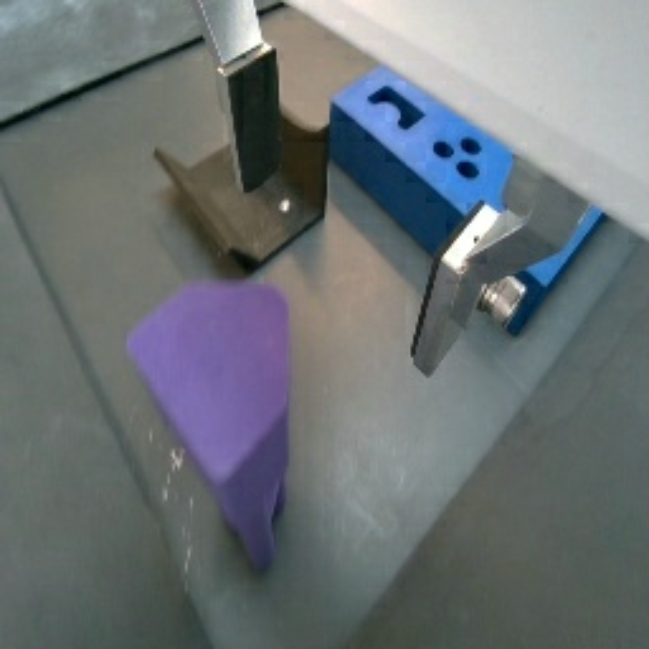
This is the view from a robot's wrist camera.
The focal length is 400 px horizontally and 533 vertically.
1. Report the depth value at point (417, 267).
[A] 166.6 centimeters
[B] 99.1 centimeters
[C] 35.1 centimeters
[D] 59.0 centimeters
[C]
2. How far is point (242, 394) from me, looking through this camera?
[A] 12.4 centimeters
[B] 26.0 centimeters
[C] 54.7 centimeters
[A]
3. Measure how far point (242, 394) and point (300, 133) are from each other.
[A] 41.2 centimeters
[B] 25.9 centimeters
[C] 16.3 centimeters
[B]
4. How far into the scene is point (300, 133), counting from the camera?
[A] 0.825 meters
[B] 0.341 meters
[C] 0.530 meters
[B]
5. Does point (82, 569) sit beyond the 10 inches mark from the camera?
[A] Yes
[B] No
[B]
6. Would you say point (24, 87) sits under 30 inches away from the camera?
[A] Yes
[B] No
[A]
